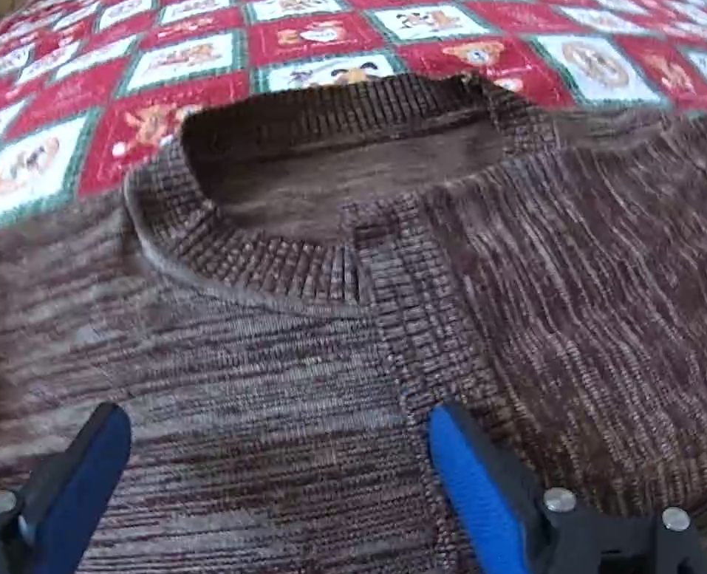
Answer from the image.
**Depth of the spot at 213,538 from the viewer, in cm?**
9.3

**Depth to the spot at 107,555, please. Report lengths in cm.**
8.8

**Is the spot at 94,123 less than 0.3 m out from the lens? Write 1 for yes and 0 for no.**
1

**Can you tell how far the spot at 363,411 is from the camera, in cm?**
11.4

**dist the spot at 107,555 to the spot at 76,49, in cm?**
45.3

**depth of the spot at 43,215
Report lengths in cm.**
16.5

